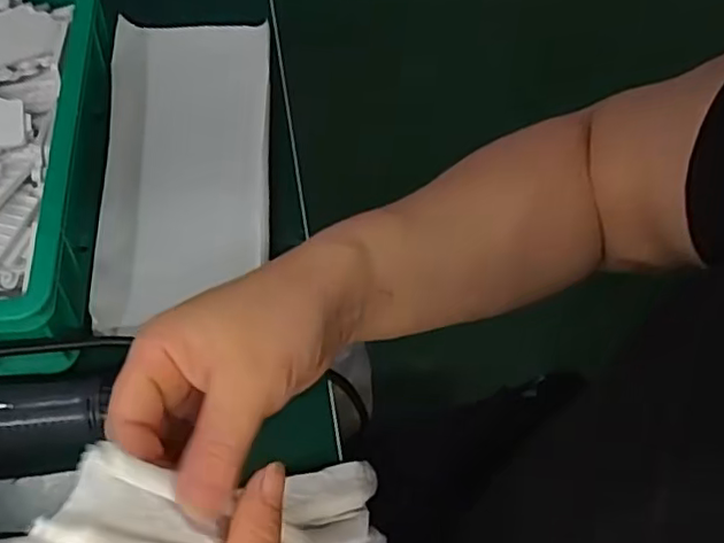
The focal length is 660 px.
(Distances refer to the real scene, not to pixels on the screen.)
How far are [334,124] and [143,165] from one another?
1.420 m

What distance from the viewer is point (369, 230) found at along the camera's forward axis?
0.314 metres

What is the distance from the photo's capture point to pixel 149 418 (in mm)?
254

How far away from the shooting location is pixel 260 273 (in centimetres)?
29.1

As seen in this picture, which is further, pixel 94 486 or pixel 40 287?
pixel 40 287

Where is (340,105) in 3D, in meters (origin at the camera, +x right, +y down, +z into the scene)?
(-0.069, -0.432, 1.857)

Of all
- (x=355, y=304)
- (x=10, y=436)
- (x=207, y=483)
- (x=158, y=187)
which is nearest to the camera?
(x=207, y=483)

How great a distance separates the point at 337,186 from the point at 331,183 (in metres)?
0.020

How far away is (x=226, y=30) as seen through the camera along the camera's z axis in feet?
1.834

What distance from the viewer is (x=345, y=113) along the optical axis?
1.856m

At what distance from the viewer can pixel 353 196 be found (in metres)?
2.025

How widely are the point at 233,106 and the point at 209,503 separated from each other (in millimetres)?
364

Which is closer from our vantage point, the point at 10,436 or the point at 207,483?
the point at 207,483

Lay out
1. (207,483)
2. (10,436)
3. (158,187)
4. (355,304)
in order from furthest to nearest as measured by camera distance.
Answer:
(158,187) > (10,436) > (355,304) > (207,483)

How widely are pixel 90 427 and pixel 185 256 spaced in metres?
0.148

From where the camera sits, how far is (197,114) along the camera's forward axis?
1.687 feet

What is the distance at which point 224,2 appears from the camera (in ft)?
2.217

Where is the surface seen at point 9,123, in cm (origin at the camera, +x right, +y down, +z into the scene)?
(-23.3, -9.9, 42.4)

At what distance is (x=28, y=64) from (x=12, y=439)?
269mm

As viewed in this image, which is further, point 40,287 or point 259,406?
point 40,287

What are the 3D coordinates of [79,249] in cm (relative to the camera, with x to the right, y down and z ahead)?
(-19.4, -1.6, 43.7)

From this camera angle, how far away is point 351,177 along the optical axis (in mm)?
1965

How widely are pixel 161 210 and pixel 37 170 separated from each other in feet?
0.297
